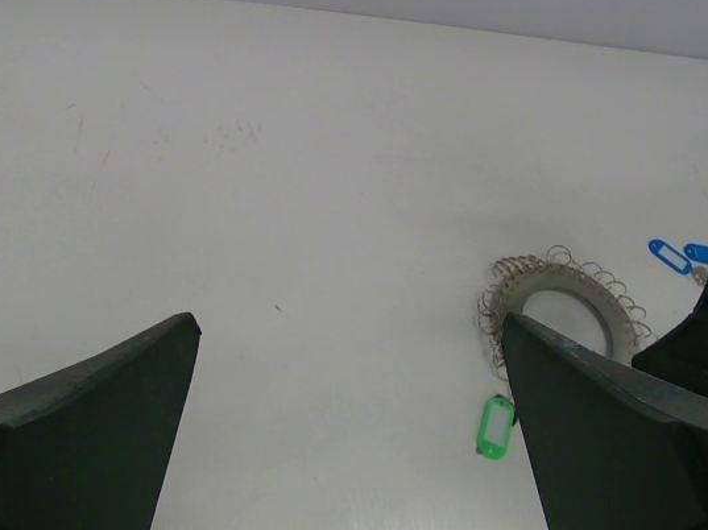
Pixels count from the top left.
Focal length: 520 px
What's the as-the-crow-flies distance from the spot at (706, 495) to the small green plastic tag at pixel (495, 429) in cm? Leave out the unit. 34.7
Depth-wise, which is further back, the small green plastic tag at pixel (495, 429) or the spot at (222, 514)? small green plastic tag at pixel (495, 429)
does the camera sit more than 4 centimeters from the spot at (706, 495) yes
